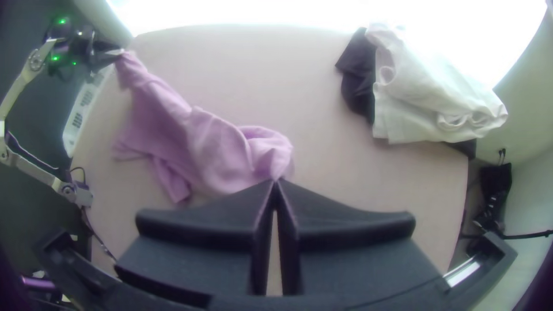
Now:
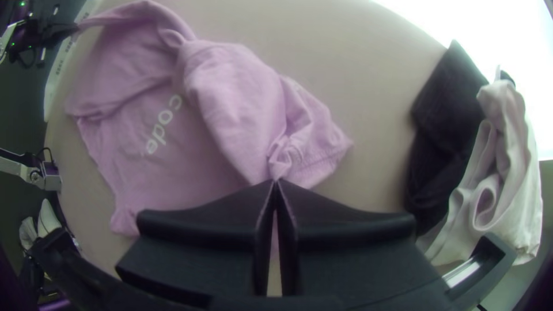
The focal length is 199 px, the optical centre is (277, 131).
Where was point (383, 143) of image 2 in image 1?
[324, 84]
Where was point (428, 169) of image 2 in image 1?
[355, 85]
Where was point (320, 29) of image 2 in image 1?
[279, 45]
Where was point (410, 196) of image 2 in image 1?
[349, 101]
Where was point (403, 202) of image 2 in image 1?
[350, 109]
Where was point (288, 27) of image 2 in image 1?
[263, 49]
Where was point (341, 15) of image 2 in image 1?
[289, 36]
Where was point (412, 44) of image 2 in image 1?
[331, 37]
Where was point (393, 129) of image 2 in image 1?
[328, 76]
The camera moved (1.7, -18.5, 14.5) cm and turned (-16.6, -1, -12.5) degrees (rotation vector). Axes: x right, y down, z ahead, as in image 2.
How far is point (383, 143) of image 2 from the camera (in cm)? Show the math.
In image 1: (324, 84)
Lens distortion: too large to triangulate
Estimated depth ≈ 18.9 cm
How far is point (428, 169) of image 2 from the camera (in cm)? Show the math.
In image 1: (355, 85)
Lens distortion: too large to triangulate
Estimated depth ≈ 16.2 cm
